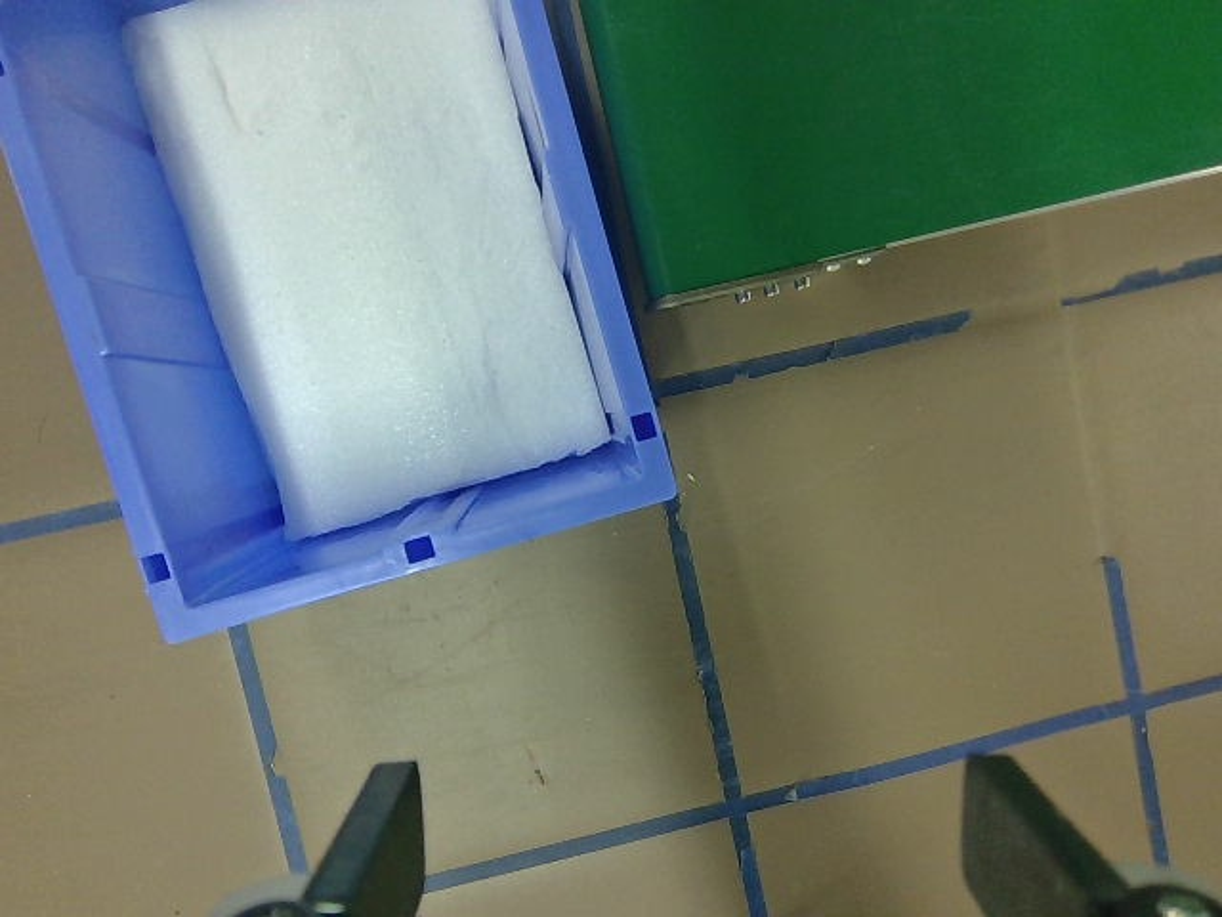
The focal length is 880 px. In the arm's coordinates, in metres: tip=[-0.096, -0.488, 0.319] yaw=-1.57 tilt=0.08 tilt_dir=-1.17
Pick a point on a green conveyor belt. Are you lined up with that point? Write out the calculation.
Green conveyor belt: pixel (791, 132)
Where the gripper would land: (596, 525)
Gap right in the picture ~ 0.087 m
Gap up in the picture ~ 0.187 m
Picture right, in the arm's axes = (cos(yaw), sin(yaw)) = (cos(-1.57), sin(-1.57)) = (0.001, -1.000)
Picture up, in the arm's axes = (-sin(yaw), cos(yaw)) = (1.000, 0.001)
Move = gap right * picture right + gap up * picture up = 0.087 * (0.001, -1.000) + 0.187 * (1.000, 0.001) = (0.187, -0.087) m
New position = tip + move = (-0.096, -0.488) + (0.187, -0.087) = (0.091, -0.575) m
Length of the move = sqrt(0.187**2 + (-0.087)**2) = 0.206 m
Lined up (within 0.02 m)? 0.206 >= 0.02, so no
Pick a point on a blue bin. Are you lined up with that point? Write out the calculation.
Blue bin: pixel (176, 430)
Where the gripper would land: (596, 525)
Gap right in the picture ~ -0.176 m
Gap up in the picture ~ 0.058 m
Picture right, in the arm's axes = (cos(yaw), sin(yaw)) = (cos(-1.57), sin(-1.57)) = (0.001, -1.000)
Picture up, in the arm's axes = (-sin(yaw), cos(yaw)) = (1.000, 0.001)
Move = gap right * picture right + gap up * picture up = -0.176 * (0.001, -1.000) + 0.058 * (1.000, 0.001) = (0.058, 0.176) m
New position = tip + move = (-0.096, -0.488) + (0.058, 0.176) = (-0.038, -0.312) m
Length of the move = sqrt(0.058**2 + 0.176**2) = 0.185 m
Lined up (within 0.02 m)? 0.185 >= 0.02, so no
